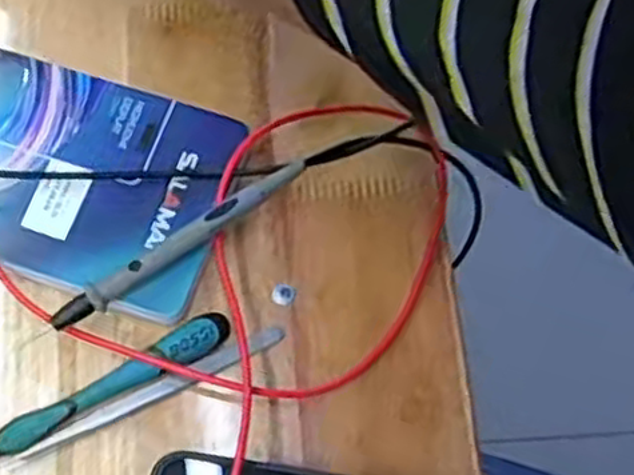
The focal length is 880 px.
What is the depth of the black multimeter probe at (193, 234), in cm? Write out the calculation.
Opposite edges: (53, 327), (305, 165)
Actual size ~ 12.9 cm
Apparent size = sqrt((305 - 53)**2 + (327 - 165)**2) = 300 px
Depth = focal length * actual size / apparent size = 880 * 12.9 / 300 = 37.8 cm
